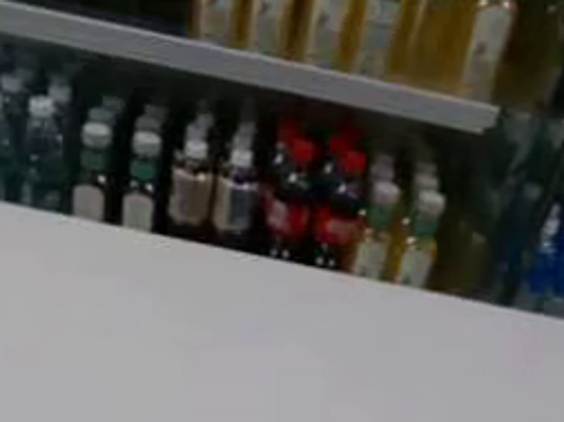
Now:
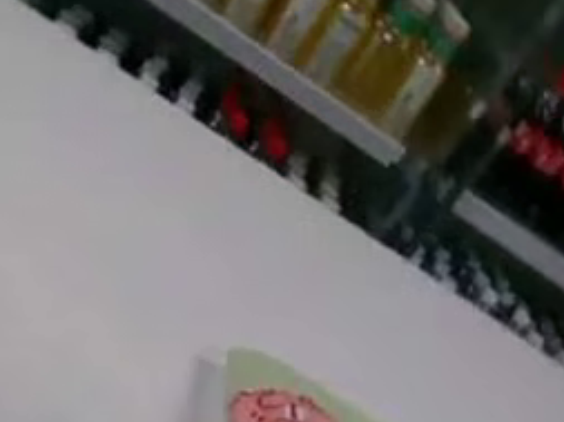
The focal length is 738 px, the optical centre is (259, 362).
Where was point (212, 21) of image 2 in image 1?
[241, 59]
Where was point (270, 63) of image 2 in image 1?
[317, 76]
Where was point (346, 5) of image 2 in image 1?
out of view
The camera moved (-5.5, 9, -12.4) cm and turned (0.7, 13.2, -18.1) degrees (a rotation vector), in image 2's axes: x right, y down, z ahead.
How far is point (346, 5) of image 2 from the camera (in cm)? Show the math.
Same point in image 1: out of view, so can't triangulate
Depth by eye ≈ 110.1 cm
